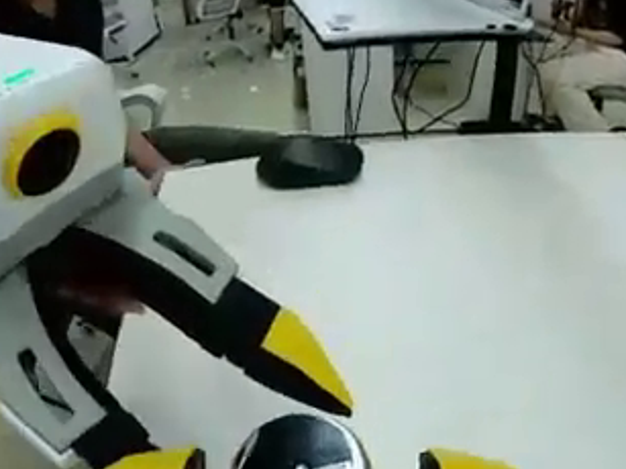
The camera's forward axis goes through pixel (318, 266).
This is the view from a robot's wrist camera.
Question: Tell me the coordinates of the dark mouse in the camera's frame of reference, where the axes are x forward, y left, z up, in centimetres.
Answer: (38.6, 0.4, 9.2)

